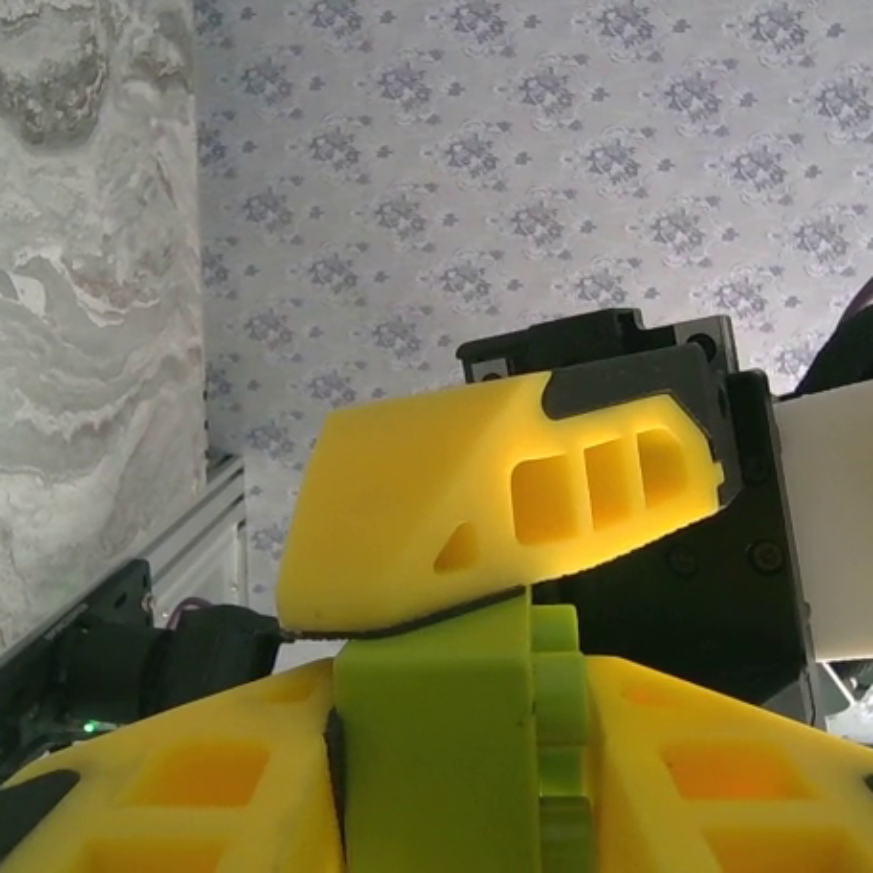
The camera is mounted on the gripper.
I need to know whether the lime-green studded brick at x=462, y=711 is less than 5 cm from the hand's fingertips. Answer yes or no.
yes
